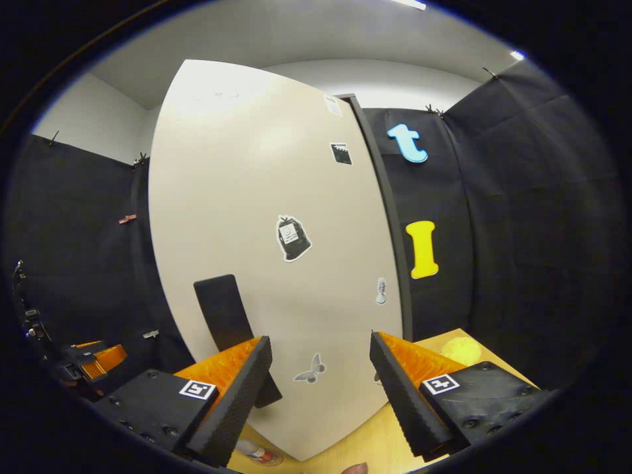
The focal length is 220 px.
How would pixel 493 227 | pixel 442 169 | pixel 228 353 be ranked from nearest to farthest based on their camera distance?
pixel 228 353
pixel 493 227
pixel 442 169

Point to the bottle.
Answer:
[257, 453]

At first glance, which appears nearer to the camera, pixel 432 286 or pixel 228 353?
pixel 228 353

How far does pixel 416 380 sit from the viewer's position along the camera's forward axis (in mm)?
64

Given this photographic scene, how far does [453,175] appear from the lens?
411mm

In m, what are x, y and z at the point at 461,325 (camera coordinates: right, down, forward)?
(0.370, 0.251, 0.397)

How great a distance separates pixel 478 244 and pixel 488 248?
3.1 centimetres

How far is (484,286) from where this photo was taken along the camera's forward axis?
1.191 ft

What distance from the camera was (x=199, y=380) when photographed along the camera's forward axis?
0.06 metres

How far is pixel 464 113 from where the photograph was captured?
0.32m

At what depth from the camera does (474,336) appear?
37.1cm

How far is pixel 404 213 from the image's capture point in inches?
16.14

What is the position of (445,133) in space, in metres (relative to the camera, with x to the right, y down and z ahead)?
(0.342, -0.311, 0.418)

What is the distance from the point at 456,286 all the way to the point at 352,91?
0.64 meters

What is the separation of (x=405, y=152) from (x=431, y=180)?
0.305 feet

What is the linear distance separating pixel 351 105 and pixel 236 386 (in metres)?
0.25

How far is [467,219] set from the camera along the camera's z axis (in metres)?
0.41

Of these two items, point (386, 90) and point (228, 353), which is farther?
point (386, 90)
